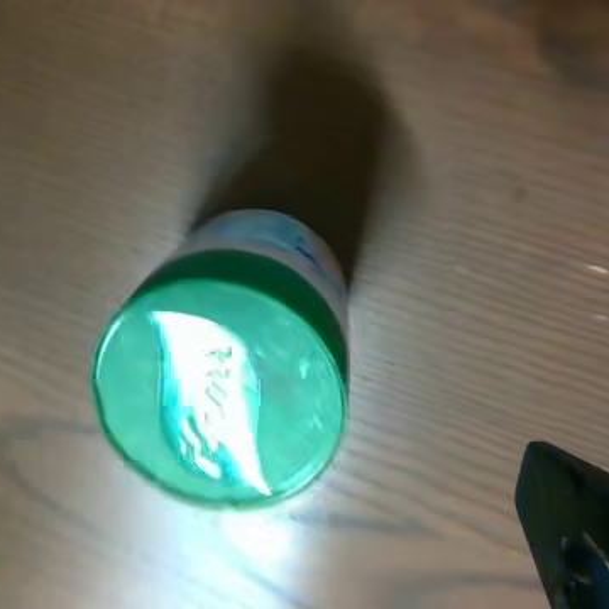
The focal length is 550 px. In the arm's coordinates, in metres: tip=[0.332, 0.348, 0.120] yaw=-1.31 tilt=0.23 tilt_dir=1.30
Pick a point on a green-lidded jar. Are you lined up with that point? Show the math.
Green-lidded jar: pixel (219, 403)
Where the gripper would land: (260, 396)
Offset right in the image ≈ -0.010 m
Offset up in the image ≈ -0.003 m
Image right, in the arm's axes = (cos(yaw), sin(yaw)) = (cos(-1.31), sin(-1.31)) = (0.258, -0.966)
Image up, in the arm's axes = (-sin(yaw), cos(yaw)) = (0.966, 0.258)
Move = offset right · image right + offset up · image up = -0.010 · (0.258, -0.966) + (-0.003) · (0.966, 0.258) = (-0.005, 0.009) m
New position = tip + move = (0.332, 0.348) + (-0.005, 0.009) = (0.327, 0.357) m
Length of the move = √((-0.005)² + 0.009²) = 0.010 m
Lined up (within 0.02 m)? 0.010 < 0.02, so yes
